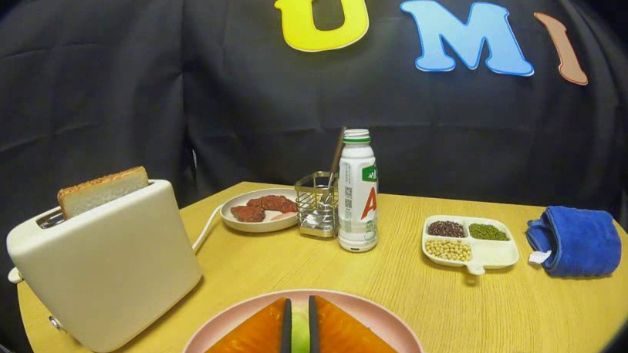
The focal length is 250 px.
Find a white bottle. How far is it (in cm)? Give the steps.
Location: (359, 193)
Opposite edges: (337, 190), (376, 190)
Size in pixels = 376 - 337 = 39 px
True size ~ 5.6 cm
Depth = focal length * true size / size in pixels = 250 * 5.6 / 39 = 35.9 cm
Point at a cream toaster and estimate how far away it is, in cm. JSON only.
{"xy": [114, 274], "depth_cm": 18.4}
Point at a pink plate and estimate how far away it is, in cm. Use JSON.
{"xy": [392, 319], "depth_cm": 18.7}
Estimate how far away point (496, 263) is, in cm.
24.7
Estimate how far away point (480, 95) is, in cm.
45.5
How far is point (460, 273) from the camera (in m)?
0.266
